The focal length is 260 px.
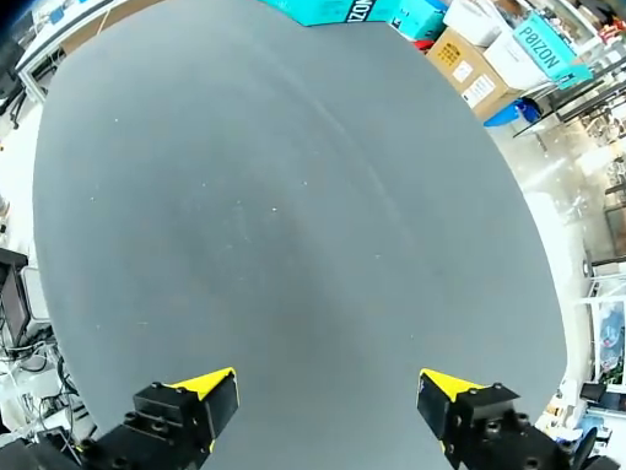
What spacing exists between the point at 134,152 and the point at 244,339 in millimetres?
241

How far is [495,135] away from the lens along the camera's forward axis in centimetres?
174.0

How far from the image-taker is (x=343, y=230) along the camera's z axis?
0.255 metres

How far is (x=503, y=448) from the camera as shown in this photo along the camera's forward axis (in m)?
0.033

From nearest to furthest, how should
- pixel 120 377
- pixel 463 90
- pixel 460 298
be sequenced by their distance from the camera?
pixel 120 377 → pixel 460 298 → pixel 463 90

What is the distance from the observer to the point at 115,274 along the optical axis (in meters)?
0.199

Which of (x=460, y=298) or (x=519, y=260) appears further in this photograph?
(x=519, y=260)

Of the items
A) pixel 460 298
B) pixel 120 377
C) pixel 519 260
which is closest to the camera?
pixel 120 377

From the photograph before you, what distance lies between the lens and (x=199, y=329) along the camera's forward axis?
204mm

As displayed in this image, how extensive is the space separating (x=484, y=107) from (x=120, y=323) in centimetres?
168.8

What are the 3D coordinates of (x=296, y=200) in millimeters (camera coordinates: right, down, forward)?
(-16, -34, 253)

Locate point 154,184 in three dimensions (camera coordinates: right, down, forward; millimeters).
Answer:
(-165, -58, 229)

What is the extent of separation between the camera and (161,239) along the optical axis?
0.713 ft

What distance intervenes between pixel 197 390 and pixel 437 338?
256mm

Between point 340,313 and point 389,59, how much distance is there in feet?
1.372

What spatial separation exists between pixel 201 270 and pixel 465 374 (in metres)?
0.321

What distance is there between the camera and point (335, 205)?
0.854ft

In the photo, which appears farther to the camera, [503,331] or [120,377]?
[503,331]

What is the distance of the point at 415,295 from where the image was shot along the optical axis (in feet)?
0.829

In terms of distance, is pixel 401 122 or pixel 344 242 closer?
pixel 344 242

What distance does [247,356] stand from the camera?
8.10 inches

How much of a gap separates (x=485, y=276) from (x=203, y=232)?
33.7 centimetres

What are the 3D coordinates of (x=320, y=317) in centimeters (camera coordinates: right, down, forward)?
(0.7, 7.5, 22.8)
